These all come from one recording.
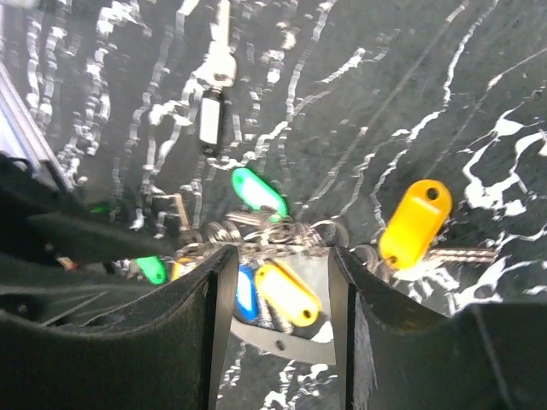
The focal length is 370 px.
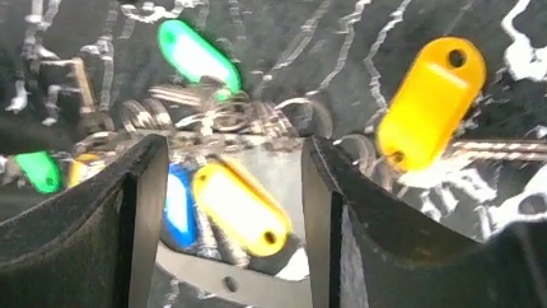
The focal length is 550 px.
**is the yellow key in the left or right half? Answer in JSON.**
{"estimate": "right"}

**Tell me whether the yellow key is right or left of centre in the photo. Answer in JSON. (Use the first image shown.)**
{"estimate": "right"}

